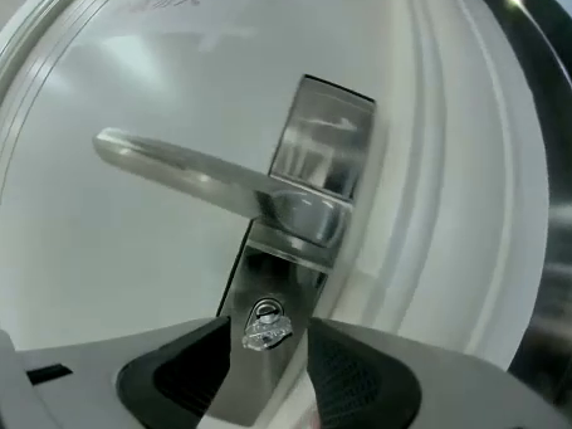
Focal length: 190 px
> what is distance of the small silver key at pixel <267, 325> to the camera
In inches, please.
5.1
> is the small silver key at pixel <267, 325> over 2 inches wide
Nope.
